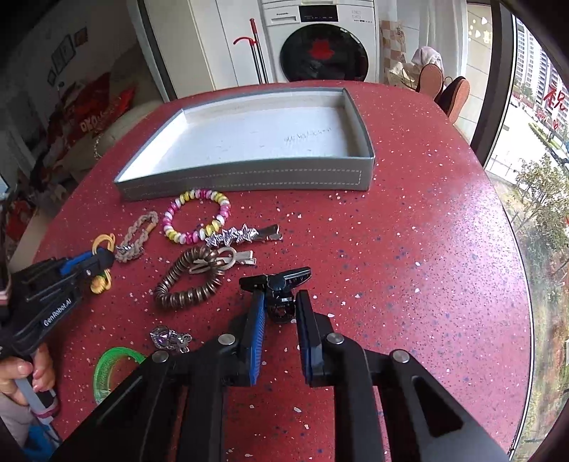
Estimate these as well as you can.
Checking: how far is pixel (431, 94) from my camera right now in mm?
about 550 millimetres
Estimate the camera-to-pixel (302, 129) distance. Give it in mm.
about 254 millimetres
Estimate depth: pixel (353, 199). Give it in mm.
about 182 millimetres
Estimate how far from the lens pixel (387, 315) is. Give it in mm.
about 123 millimetres
